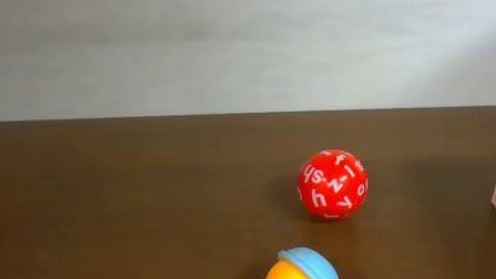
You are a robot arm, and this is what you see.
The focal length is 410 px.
Trimming the image upward from its lower edge, which of the blue hat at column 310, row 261 or the red ball is the first to be trimmed off?
the blue hat

Starting from the centre of the picture, which direction leads toward the red ball, left or right?
right

